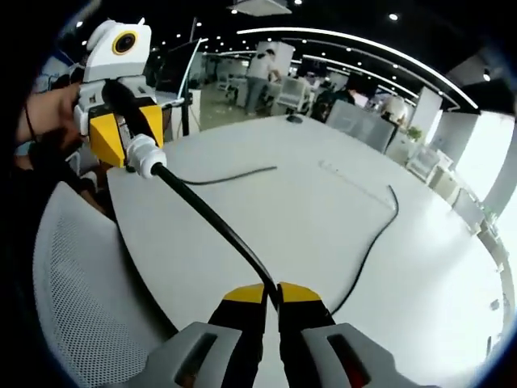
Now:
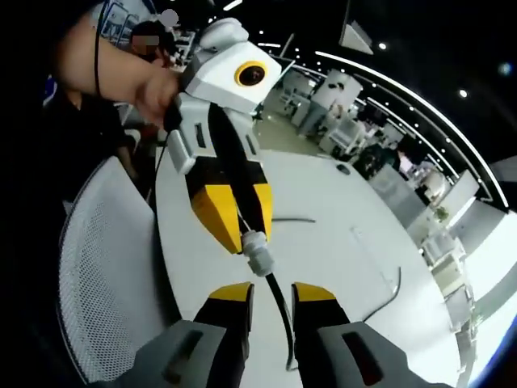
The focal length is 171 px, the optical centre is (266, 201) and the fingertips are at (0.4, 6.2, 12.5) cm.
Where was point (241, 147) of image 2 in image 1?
[130, 92]
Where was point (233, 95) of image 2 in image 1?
[118, 65]
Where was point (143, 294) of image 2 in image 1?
[121, 298]
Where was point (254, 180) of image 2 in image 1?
[138, 108]
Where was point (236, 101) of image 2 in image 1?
[123, 68]
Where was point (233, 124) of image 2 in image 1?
[125, 84]
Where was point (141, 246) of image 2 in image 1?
[110, 255]
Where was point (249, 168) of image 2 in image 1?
[136, 102]
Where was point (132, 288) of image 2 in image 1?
[107, 294]
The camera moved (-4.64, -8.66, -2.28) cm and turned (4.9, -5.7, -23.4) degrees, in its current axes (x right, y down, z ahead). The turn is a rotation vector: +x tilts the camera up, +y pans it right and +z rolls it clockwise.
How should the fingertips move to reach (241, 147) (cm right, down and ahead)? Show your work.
Match in image 1: (130, 92)
Lens distortion: too large to triangulate
Depth ≈ 14.2 cm
Right of the camera = (x - centre x) * depth / focal length = (241 - 266) * 14.2 / 171 = -2.1 cm
Down from the camera = (y - centre y) * depth / focal length = (147 - 201) * 14.2 / 171 = -4.5 cm
Offset = (right, down, depth) - fingertips = (-2.1, -4.5, 14.2) - (0.4, 6.2, 12.5) = (-2.5, -10.7, 1.7) cm
Between the fingers? no
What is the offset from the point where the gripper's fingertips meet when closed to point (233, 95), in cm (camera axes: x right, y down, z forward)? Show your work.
Match in image 1: (118, 65)
Lens distortion: too large to triangulate
Depth ≈ 13.0 cm
Right of the camera ≈ -2.9 cm
Down from the camera ≈ -9.4 cm
Offset = (right, down, depth) - fingertips = (-2.9, -9.4, 13.0) - (0.4, 6.2, 12.5) = (-3.3, -15.6, 0.5) cm
Between the fingers? no
